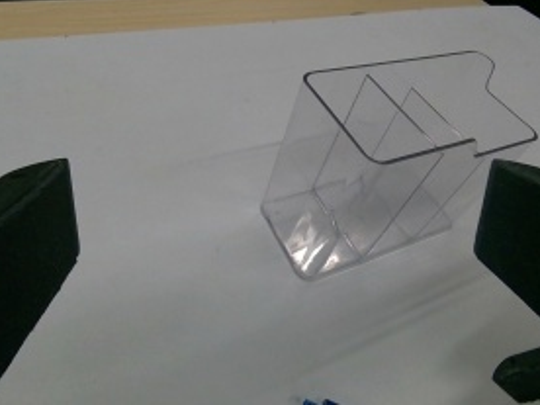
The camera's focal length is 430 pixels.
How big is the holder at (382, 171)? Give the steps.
Real span ≈ 14.9 cm
Edges: (264, 196), (499, 99)
Apparent span = √((499 − 264)² + (196 − 99)²) = 254 px
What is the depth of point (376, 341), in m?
0.23
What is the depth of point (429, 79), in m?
0.24
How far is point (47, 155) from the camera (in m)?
0.27
